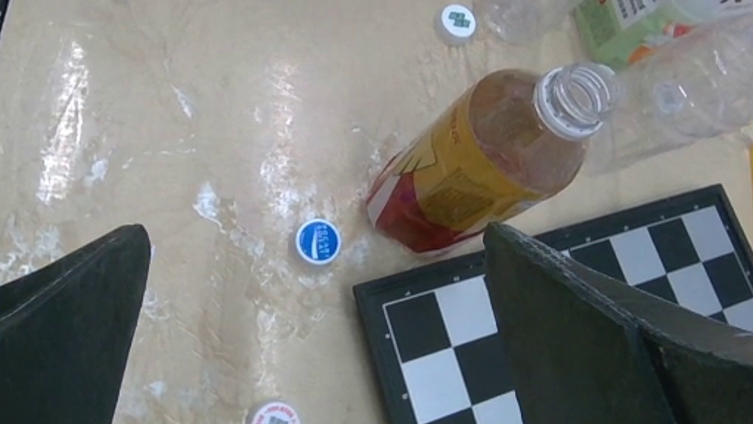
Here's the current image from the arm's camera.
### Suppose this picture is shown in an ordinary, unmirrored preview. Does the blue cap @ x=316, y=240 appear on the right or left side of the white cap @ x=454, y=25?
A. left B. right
A. left

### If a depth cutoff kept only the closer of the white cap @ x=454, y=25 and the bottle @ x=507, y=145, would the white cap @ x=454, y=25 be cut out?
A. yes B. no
A. yes

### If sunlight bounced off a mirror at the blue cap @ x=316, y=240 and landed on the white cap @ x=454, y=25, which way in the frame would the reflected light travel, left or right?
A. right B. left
A. right

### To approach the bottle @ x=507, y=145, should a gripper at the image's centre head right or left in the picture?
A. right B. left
A. right

